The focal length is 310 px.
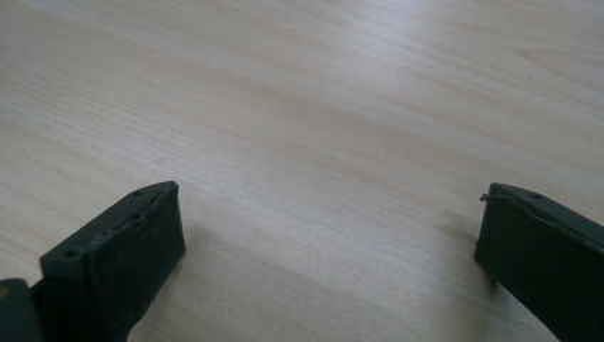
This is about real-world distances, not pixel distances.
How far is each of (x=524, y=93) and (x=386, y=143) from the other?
67 mm

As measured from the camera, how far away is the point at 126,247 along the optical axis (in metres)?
0.060

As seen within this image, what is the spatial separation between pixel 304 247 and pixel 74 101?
0.109 m

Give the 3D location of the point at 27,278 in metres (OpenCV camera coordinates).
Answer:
(-0.079, 0.031, 0.089)

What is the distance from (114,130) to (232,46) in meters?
0.061

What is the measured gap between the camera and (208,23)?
14.6 cm

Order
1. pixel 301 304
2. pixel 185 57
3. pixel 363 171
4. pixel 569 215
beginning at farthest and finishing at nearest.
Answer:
1. pixel 185 57
2. pixel 363 171
3. pixel 301 304
4. pixel 569 215

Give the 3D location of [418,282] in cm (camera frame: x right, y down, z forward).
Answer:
(3.6, 3.5, 9.6)

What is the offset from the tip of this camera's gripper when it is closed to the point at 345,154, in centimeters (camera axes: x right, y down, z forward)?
(0.7, -1.3, 0.3)

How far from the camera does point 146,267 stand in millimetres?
67

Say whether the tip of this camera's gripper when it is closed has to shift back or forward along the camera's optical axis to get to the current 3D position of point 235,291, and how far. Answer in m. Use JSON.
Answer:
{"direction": "back", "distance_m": 0.019}

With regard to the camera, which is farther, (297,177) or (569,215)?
(297,177)

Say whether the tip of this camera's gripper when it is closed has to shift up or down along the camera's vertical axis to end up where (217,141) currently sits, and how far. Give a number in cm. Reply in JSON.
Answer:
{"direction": "up", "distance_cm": 1.7}

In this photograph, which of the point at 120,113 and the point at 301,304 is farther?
the point at 120,113

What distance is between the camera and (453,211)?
106 mm

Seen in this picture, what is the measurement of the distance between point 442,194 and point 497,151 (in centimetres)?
3.1

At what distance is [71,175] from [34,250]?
0.087 feet

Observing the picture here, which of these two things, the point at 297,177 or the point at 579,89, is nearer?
the point at 297,177

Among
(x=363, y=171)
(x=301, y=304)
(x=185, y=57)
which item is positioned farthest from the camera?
(x=185, y=57)

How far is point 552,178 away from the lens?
11.2cm

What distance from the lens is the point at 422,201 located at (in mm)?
107

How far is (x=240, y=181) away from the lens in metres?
0.110

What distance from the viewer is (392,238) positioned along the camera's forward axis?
102mm

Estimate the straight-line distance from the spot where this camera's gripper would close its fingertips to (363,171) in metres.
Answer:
0.015

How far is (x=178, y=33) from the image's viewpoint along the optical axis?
0.143 metres

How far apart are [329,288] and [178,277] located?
0.047 m

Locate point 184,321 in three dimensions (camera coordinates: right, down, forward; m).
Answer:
(-0.034, 0.044, 0.090)
